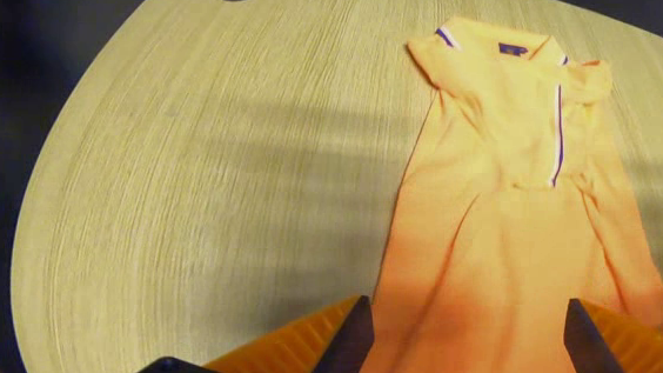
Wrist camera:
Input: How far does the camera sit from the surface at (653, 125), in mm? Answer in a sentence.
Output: The scene depth at the surface at (653, 125) is 359 mm.
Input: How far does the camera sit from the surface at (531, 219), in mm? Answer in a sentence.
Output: The scene depth at the surface at (531, 219) is 303 mm.
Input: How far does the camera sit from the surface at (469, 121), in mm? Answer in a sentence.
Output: The scene depth at the surface at (469, 121) is 354 mm.
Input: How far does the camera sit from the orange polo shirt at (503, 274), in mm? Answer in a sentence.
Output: The scene depth at the orange polo shirt at (503, 274) is 281 mm.
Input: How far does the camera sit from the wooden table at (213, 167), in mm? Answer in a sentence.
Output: The scene depth at the wooden table at (213, 167) is 342 mm.
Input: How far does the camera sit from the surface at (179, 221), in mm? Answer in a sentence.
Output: The scene depth at the surface at (179, 221) is 317 mm.
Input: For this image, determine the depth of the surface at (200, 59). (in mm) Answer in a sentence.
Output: The estimated depth of the surface at (200, 59) from the camera is 409 mm.
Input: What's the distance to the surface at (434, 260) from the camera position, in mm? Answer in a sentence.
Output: Along the camera's viewing axis, the surface at (434, 260) is 291 mm out.
